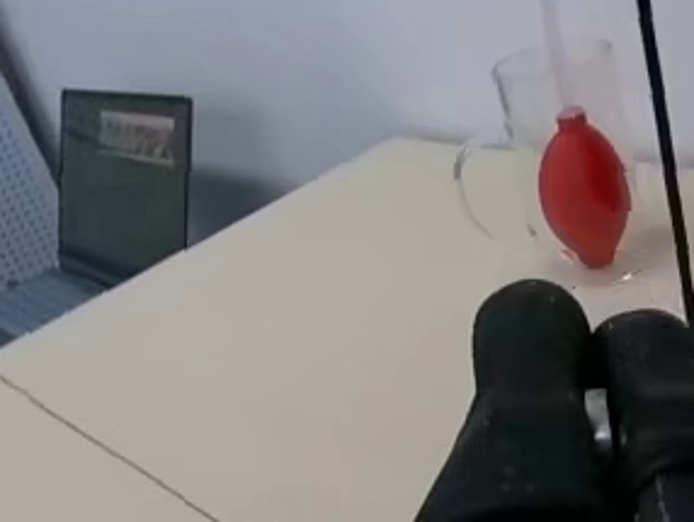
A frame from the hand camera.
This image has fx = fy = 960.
What is the distance between the camera and the spot at (x=632, y=438), in cm? Format: JSON
=> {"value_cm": 7.3}
How far is the spot at (x=132, y=137) from where the picture was taken, in cm? Format: JSON
=> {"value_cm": 112.5}
Say whether the spot at (x=239, y=229) is located less than 32 cm from the camera that shot this. Format: JSON
=> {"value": false}
Give me the depth of the spot at (x=561, y=331). In cm, please. Format: JSON
=> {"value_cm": 9.3}
What distance is the spot at (x=554, y=302) from the camera at, in cm? Format: JSON
=> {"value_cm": 9.8}
